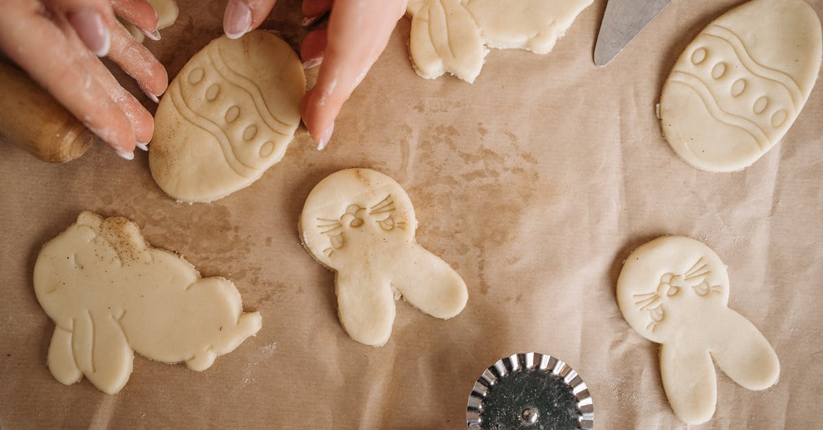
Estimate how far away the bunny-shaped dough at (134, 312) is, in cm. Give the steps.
Opposite edges: (46, 314), (259, 314)
Real span ~ 8.6 cm
Span in the image = 259 - 46 = 213 px
Focal length ~ 1130 px
Depth = focal length * real span / span in the image = 1130 * 8.6 / 213 = 45.6 cm
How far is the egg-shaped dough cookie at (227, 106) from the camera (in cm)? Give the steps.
Opposite edges: (220, 36), (220, 199)
Real span ~ 6.6 cm
Span in the image = 199 - 36 = 163 px
Depth = focal length * real span / span in the image = 1130 * 6.6 / 163 = 45.8 cm
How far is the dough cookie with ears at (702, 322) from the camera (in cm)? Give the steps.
Opposite edges: (627, 256), (714, 414)
Real span ~ 7.3 cm
Span in the image = sqrt((714 - 627)**2 + (414 - 256)**2) = 180 px
Depth = focal length * real span / span in the image = 1130 * 7.3 / 180 = 45.8 cm
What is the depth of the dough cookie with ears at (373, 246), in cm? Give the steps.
Opposite edges: (318, 182), (391, 335)
Real span ~ 6.8 cm
Span in the image = sqrt((391 - 318)**2 + (335 - 182)**2) = 170 px
Depth = focal length * real span / span in the image = 1130 * 6.8 / 170 = 45.2 cm
